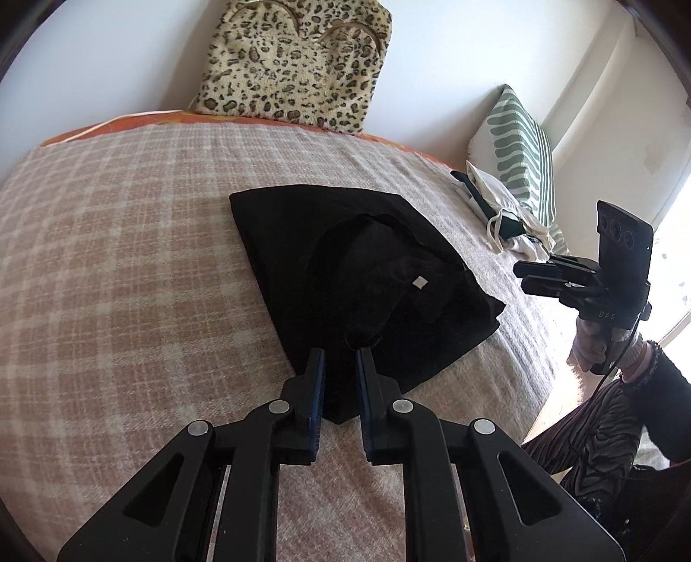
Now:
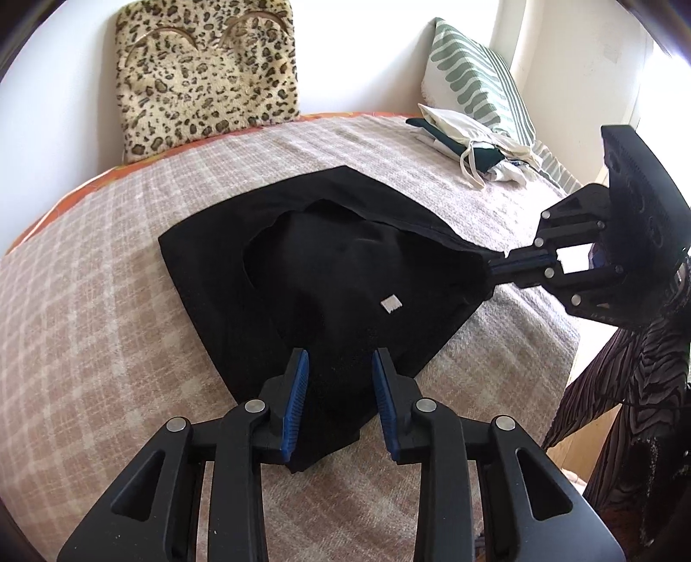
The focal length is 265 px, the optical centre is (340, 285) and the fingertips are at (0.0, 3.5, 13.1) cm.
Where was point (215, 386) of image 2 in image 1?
[269, 342]
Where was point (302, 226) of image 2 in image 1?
[376, 229]
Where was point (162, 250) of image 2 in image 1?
[232, 207]
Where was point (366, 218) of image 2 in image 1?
[420, 244]
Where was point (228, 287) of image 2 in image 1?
[303, 262]
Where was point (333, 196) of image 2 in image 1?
[394, 216]
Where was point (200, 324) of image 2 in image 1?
[265, 285]
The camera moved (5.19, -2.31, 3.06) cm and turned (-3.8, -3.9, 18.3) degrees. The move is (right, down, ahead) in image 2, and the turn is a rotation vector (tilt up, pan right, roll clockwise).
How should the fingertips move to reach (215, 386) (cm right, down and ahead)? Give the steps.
In image 1: (269, 342)
Lens distortion: too large to triangulate
Estimated depth: about 13.6 cm
Right of the camera: about -7.4 cm
Down from the camera: about 6.0 cm
From the fingertips = (right, down, depth) - fingertips = (-7.4, 6.0, 13.6) - (0.0, 3.5, 13.1) = (-7.4, 2.5, 0.5) cm
Between the fingers? no
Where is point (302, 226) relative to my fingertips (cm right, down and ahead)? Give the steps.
In image 1: (376, 229)
Lens distortion: small
Without the rotation = (376, 229) rotated by (3.8, 3.9, -18.3) degrees = (372, 198)
Disparity in x = 372 - 302 = 70 px
Pixels from centre = 372 - 340 = 32 px
Depth = (focal length * move right - pixels from centre * move ahead) / disparity = (265 * 5.19 - 32 * 3.06) / 70 = (1375.35 - 97.92) / 70 = 1277.43 / 70 = 18.2 cm
Right of the camera = (x - centre x) * depth / focal length = (302 - 340) * 18.2 / 265 = -2.6 cm
Down from the camera = (y - centre y) * depth / focal length = (226 - 285) * 18.2 / 265 = -4.1 cm
From the fingertips = (right, down, depth) - fingertips = (-2.6, -4.1, 18.2) - (0.0, 3.5, 13.1) = (-2.6, -7.6, 5.1) cm
Between the fingers? no
